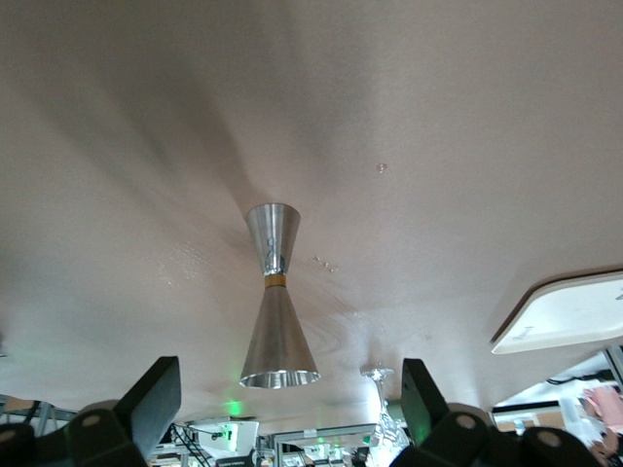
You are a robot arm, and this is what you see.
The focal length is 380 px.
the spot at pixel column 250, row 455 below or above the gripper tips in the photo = Below.
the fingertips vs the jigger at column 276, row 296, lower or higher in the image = Lower.
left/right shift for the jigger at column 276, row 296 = Left 14 millimeters.
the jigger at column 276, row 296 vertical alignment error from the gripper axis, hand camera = Up 18 millimeters.
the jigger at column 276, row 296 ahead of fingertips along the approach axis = 79 millimeters.
